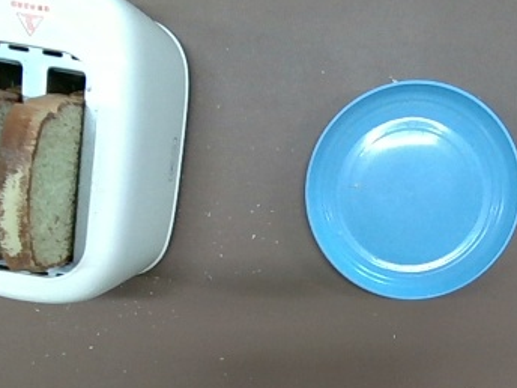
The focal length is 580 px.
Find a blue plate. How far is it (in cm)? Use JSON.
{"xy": [414, 182], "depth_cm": 54.6}
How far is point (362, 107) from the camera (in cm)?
52.0
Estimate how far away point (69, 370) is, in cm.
58.7
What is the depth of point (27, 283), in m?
0.40
